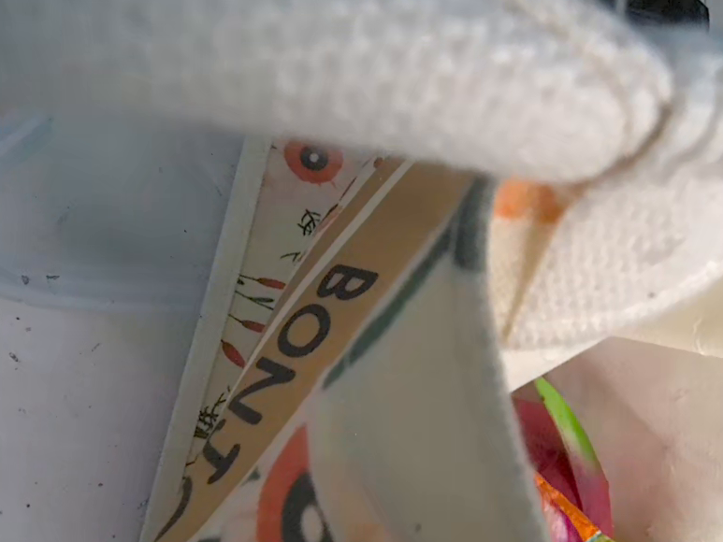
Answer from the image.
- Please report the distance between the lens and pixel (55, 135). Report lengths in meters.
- Depth: 0.298 m.
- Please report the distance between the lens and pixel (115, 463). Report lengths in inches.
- Close to 11.5 in.
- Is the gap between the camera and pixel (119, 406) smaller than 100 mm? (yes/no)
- no
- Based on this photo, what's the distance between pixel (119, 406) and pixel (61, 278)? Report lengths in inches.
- My estimate is 2.1 in.
